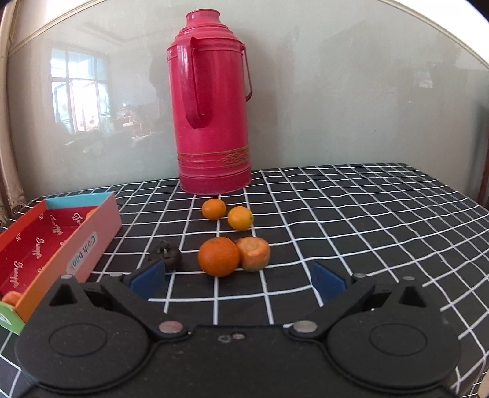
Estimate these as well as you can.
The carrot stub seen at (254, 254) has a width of 3.1 cm.
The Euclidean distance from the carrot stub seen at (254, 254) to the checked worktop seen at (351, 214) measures 18.4 cm.
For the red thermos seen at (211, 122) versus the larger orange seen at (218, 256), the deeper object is the red thermos.
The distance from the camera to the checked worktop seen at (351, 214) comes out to 31.2 cm.
